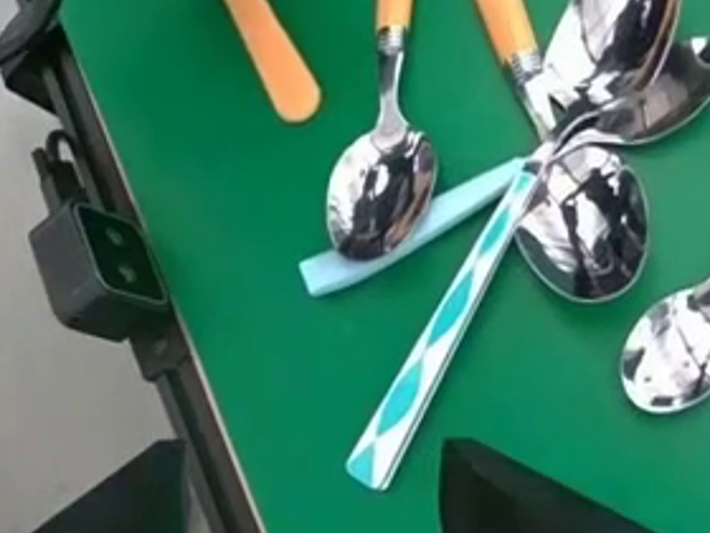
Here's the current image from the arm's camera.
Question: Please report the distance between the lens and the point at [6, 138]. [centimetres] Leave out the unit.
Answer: 150.4

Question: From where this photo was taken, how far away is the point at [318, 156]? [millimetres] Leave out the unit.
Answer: 333

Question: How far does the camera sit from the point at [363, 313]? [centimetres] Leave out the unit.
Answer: 30.9

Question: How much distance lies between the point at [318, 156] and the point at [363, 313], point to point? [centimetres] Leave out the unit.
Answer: 6.8

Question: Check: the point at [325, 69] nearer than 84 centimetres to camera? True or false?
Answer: True.

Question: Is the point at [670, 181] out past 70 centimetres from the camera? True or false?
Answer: False.

